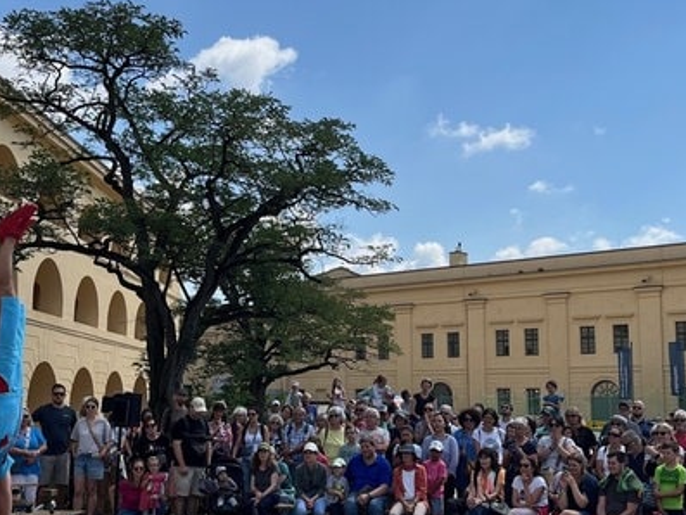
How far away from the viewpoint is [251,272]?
72.0ft

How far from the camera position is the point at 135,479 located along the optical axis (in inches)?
476

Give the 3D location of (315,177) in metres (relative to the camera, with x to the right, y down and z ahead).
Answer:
(-0.55, -1.58, 18.24)

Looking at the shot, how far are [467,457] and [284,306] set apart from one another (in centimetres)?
999

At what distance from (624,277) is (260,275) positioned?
104 ft

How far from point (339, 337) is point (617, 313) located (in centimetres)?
2400

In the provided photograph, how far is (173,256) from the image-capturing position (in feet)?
62.5

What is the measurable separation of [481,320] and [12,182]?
37.5 meters

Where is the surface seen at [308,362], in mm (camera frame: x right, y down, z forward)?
(-1392, 4187, 36672)

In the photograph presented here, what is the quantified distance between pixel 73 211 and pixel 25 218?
15.5 metres

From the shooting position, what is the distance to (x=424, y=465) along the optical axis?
38.8 feet

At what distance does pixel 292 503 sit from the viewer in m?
11.7

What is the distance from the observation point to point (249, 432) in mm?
13056

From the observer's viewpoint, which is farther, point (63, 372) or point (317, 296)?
point (63, 372)

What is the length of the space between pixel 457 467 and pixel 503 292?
132 ft

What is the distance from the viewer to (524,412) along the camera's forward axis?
49.3 metres

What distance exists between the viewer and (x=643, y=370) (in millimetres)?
47844

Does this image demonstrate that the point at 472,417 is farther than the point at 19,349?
Yes

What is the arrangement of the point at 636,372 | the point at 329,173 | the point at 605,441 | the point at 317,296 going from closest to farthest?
the point at 605,441 → the point at 329,173 → the point at 317,296 → the point at 636,372

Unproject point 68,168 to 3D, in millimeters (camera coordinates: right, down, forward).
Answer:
(-5694, -1840, 18972)

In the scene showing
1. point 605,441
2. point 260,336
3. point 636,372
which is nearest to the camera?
point 605,441

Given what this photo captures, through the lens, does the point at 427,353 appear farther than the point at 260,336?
Yes

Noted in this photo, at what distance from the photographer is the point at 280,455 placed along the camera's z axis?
512 inches
